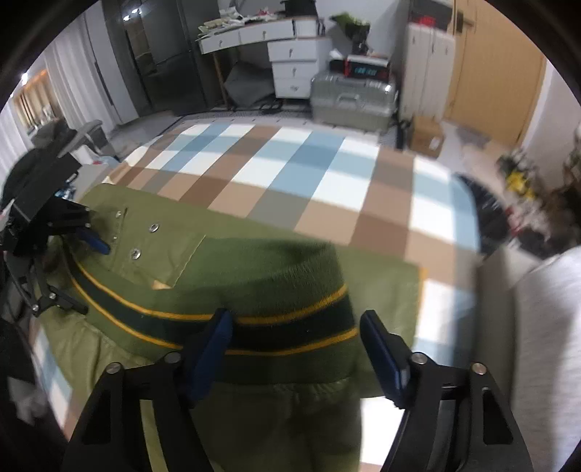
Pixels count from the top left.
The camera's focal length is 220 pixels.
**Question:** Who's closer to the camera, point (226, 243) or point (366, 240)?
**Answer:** Point (226, 243), it seems.

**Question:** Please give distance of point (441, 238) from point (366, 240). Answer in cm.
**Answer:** Straight line: 9.7 cm.

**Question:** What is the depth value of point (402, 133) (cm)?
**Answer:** It's 109.0 cm away.

